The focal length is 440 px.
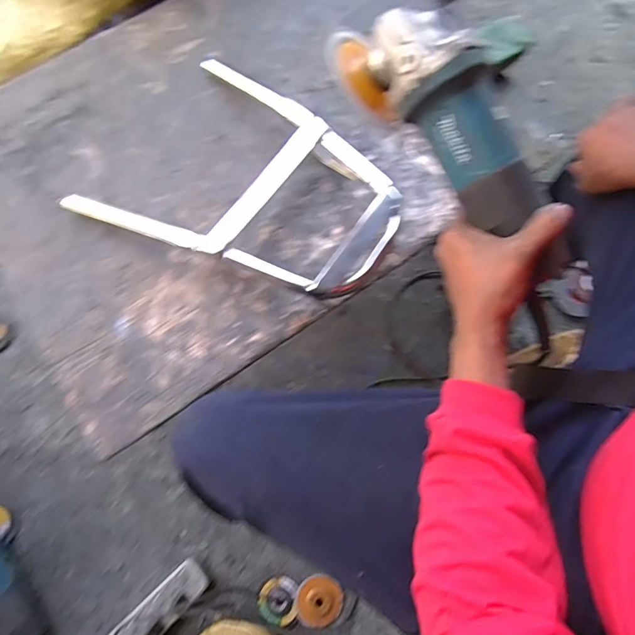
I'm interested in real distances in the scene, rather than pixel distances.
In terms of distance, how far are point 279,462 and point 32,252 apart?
17.21 inches

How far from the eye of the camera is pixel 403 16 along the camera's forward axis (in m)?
0.342

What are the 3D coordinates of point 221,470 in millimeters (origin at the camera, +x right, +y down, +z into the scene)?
(-85, 135, 388)

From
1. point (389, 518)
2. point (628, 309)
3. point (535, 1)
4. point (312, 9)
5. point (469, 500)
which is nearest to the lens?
point (469, 500)

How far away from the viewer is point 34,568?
83.2 cm

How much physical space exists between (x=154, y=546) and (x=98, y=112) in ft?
2.528

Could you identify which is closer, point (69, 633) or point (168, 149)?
point (168, 149)

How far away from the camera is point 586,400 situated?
0.398 metres

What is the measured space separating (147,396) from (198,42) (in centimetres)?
53.8

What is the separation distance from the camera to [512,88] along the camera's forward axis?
63.4 cm

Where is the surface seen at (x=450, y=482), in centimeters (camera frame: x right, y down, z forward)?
(10.0, 12.4, 33.2)

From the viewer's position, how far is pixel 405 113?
358mm

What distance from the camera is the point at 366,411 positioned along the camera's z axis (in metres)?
0.407

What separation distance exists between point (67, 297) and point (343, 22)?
0.570 m

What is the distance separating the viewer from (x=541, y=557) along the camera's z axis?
0.314 m

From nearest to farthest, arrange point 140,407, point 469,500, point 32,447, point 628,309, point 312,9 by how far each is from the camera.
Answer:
point 469,500, point 628,309, point 140,407, point 312,9, point 32,447

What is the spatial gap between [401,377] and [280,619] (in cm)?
49.9

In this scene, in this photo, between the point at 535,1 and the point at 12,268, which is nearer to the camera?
the point at 12,268

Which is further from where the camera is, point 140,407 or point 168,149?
point 168,149

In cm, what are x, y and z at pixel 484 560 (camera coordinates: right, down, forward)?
(11.2, 16.2, 29.5)

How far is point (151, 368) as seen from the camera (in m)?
0.529

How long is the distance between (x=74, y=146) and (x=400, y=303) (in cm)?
67.8

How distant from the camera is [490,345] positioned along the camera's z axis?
352mm
